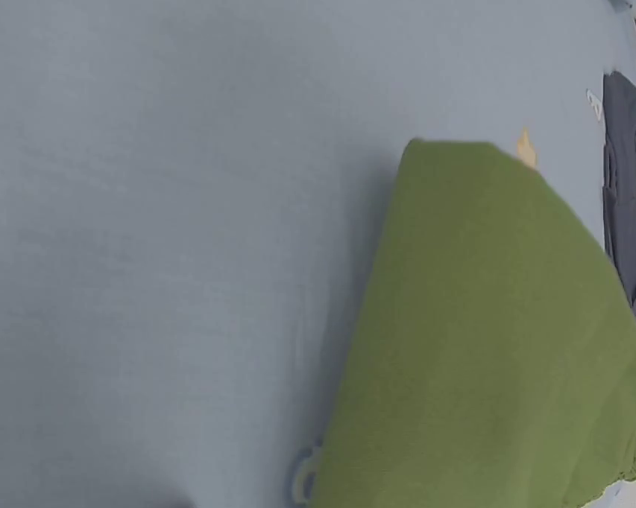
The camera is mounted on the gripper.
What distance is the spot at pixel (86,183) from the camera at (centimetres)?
7.8 centimetres

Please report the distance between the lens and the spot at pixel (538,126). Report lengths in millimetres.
232 millimetres

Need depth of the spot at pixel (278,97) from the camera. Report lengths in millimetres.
109 millimetres

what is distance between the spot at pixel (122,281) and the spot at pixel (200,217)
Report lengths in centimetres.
2.3 centimetres

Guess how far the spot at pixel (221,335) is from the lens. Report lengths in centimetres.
9.4 centimetres

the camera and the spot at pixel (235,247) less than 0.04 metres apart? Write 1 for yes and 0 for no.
0

